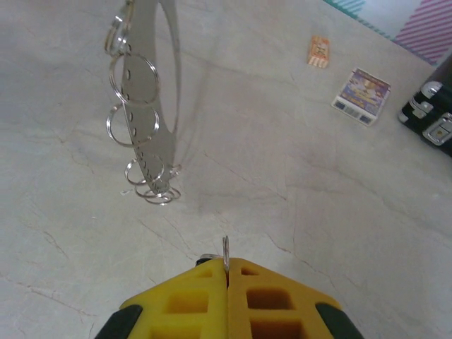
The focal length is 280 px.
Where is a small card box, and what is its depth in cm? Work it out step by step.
Pixel: (361, 95)
Opposite edges: (344, 85), (382, 107)
Size in pixels = sqrt((382 - 344)^2 + (107 - 85)^2) = 44 px
Real size ≈ 5.9 cm
Distance from the camera = focal length * real size / size in pixels = 280 * 5.9 / 44 = 37.5 cm
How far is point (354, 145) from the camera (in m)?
0.347
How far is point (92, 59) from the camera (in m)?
0.354
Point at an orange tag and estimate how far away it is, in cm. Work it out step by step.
Pixel: (319, 50)
Opposite edges: (308, 50), (328, 53)
Size in pixels = sqrt((328 - 308)^2 + (53 - 50)^2) = 20 px
Real size ≈ 3.2 cm
Distance from the camera = focal length * real size / size in pixels = 280 * 3.2 / 20 = 44.8 cm
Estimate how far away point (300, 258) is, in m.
0.257
